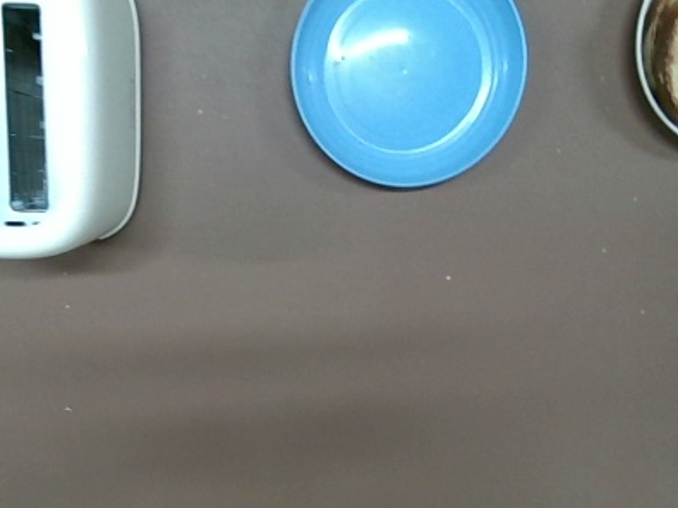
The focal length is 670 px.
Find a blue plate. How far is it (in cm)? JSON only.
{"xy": [409, 43], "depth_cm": 56.7}
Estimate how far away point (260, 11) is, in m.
0.57
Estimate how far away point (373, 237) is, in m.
0.61
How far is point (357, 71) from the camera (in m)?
0.57
